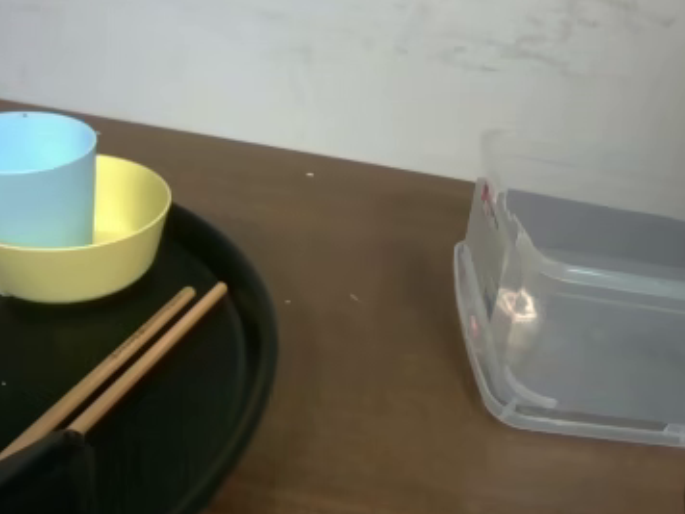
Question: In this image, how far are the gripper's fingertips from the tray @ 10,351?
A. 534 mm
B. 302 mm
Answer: B. 302 mm

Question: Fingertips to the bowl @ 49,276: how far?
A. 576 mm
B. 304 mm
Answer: B. 304 mm

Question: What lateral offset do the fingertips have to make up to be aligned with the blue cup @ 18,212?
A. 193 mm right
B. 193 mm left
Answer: B. 193 mm left

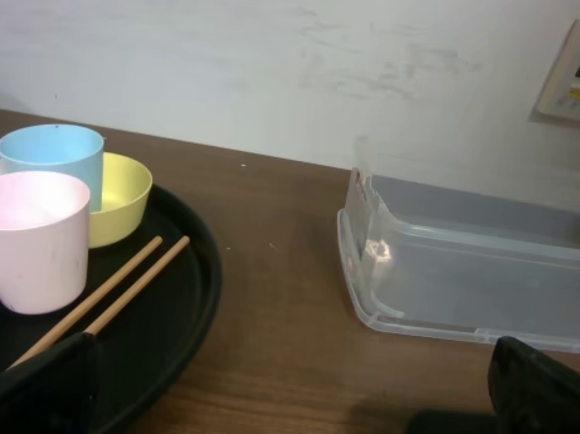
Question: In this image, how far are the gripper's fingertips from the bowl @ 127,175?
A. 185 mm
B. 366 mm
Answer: B. 366 mm

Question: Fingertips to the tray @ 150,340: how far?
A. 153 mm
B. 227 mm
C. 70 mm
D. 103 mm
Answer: B. 227 mm

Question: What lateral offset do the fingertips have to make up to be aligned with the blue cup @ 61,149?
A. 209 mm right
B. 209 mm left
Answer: B. 209 mm left

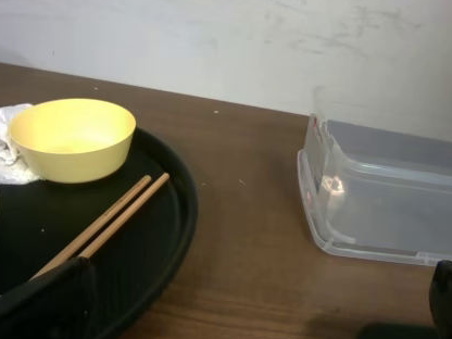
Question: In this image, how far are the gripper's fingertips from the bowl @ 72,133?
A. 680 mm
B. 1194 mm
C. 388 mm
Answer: C. 388 mm

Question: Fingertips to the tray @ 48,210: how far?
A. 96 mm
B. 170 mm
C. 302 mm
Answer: C. 302 mm

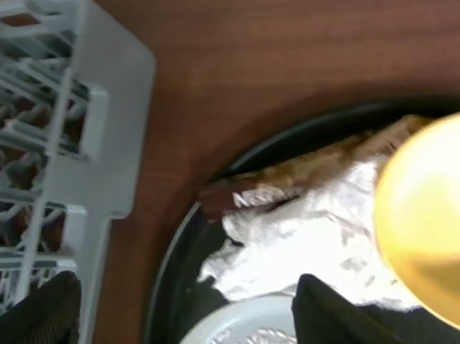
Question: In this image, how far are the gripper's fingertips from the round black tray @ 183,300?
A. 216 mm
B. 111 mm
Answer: A. 216 mm

